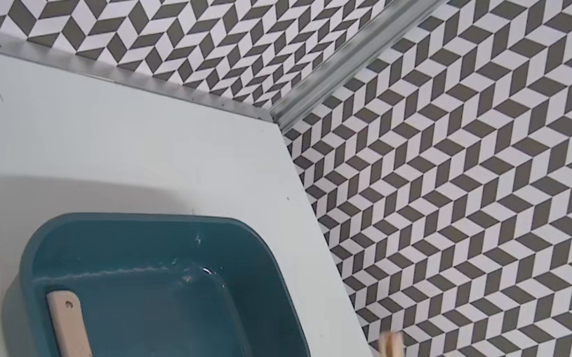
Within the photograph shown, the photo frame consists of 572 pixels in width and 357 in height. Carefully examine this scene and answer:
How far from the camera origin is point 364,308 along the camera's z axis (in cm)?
73.5

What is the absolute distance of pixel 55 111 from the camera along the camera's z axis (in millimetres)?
400

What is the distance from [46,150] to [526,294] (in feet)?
1.902

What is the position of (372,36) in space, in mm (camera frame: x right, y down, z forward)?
(109, -170, 699)

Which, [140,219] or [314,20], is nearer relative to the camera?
[140,219]

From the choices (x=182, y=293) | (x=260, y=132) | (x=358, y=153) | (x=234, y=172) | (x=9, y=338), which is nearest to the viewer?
(x=9, y=338)

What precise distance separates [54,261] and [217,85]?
1.249 feet

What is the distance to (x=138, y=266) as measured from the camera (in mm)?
385

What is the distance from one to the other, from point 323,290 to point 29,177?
40.0 cm

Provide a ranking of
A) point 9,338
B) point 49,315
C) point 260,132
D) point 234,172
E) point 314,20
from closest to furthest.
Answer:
point 9,338, point 49,315, point 234,172, point 314,20, point 260,132

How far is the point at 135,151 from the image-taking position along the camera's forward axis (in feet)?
1.497

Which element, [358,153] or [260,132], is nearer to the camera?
[260,132]

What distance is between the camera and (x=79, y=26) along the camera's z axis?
0.448 metres

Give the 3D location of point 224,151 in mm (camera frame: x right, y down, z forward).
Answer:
(-76, -27, 585)

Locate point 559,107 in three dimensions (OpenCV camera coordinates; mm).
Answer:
(308, -69, 619)

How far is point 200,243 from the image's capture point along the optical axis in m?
0.417

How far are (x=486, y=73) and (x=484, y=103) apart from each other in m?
0.034

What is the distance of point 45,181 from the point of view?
0.357 meters

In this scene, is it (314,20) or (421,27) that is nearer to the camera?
(314,20)

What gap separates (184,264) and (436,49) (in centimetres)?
44.6

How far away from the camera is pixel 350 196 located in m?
0.746

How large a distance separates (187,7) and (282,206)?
0.258 metres

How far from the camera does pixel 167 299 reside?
0.394m
